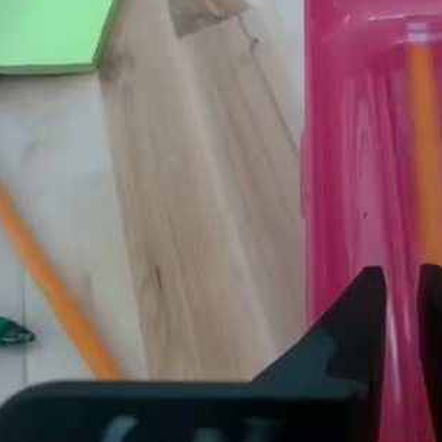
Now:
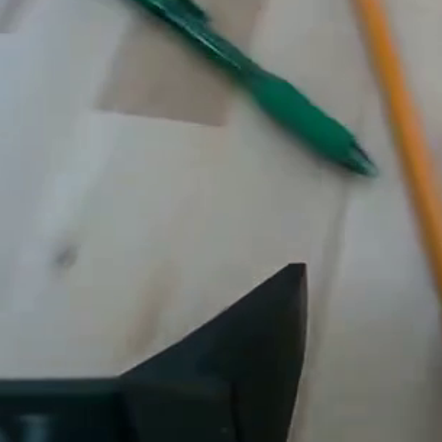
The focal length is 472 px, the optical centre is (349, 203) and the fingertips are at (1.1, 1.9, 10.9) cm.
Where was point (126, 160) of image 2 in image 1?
out of view
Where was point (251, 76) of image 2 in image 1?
out of view
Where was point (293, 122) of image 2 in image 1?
out of view
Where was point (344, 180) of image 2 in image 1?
[25, 350]
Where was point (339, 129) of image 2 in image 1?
out of view
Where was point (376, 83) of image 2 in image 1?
[25, 266]
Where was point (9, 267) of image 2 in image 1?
out of view
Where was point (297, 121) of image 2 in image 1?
out of view
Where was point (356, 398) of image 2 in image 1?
out of view
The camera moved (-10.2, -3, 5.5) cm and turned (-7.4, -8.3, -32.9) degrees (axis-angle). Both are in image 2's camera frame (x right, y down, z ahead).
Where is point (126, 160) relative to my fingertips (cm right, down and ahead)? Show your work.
In image 1: out of view, so can't triangulate
Depth ≈ 14.7 cm
Right of the camera = (x − centre x) × depth / focal length = (126 − 349) × 14.7 / 472 = -6.9 cm
Down from the camera = (y − centre y) × depth / focal length = (160 − 203) × 14.7 / 472 = -1.3 cm
From the fingertips = (right, down, depth) − fingertips = (-6.9, -1.3, 14.7) − (1.1, 1.9, 10.9) = (-8.0, -3.2, 3.8) cm
Between the fingers? no
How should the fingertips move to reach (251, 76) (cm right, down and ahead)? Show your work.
In image 1: out of view, so can't triangulate
Depth ≈ 14.7 cm
Right of the camera = (x − centre x) × depth / focal length = (251 − 349) × 14.7 / 472 = -3.1 cm
Down from the camera = (y − centre y) × depth / focal length = (76 − 203) × 14.7 / 472 = -4.0 cm
From the fingertips = (right, down, depth) − fingertips = (-3.1, -4.0, 14.7) − (1.1, 1.9, 10.9) = (-4.2, -5.9, 3.8) cm
Between the fingers? no
